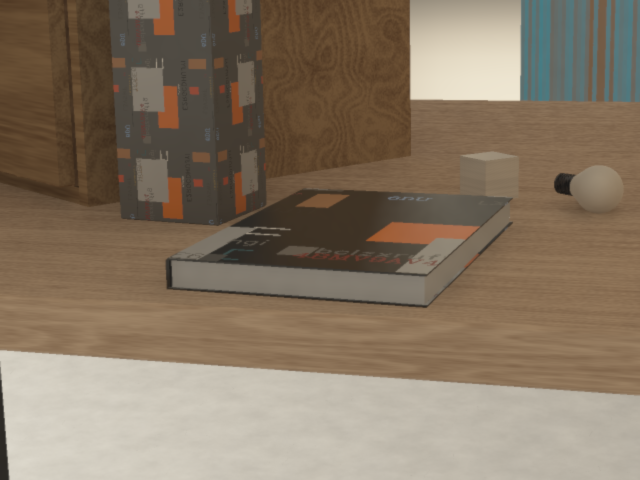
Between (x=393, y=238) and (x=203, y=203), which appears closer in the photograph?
(x=393, y=238)

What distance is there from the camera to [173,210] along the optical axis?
84.3 cm

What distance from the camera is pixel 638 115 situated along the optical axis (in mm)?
1292

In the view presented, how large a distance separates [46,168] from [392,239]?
310 millimetres

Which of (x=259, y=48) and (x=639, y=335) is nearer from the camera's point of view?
(x=639, y=335)

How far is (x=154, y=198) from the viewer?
0.85 metres

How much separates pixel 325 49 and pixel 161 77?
21.5cm

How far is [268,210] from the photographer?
793 mm

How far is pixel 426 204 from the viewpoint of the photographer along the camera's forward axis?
800 millimetres

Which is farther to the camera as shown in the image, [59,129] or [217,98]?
[59,129]

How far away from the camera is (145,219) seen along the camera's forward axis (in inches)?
33.57

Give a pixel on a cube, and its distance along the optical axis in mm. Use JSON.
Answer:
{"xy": [489, 174], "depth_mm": 884}

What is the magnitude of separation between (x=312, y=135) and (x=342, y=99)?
0.04m

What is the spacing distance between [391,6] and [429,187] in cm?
17.8

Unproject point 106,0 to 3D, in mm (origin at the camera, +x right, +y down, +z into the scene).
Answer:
(-141, -159, 887)

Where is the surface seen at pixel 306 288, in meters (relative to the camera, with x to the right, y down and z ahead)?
(-0.007, 0.024, 0.658)

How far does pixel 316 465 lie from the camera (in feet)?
7.50

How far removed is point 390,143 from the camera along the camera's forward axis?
106.7 centimetres
